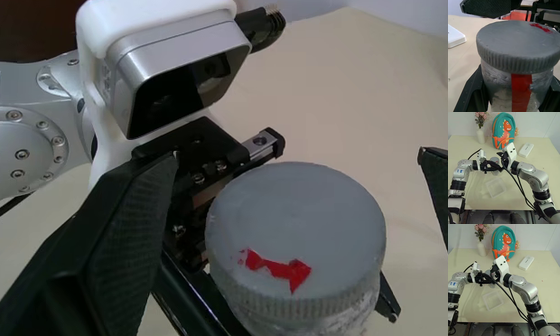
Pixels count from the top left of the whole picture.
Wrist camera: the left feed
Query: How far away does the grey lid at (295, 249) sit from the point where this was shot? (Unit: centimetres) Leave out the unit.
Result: 8.7
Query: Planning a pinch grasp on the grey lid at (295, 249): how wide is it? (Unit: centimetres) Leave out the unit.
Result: 4.6
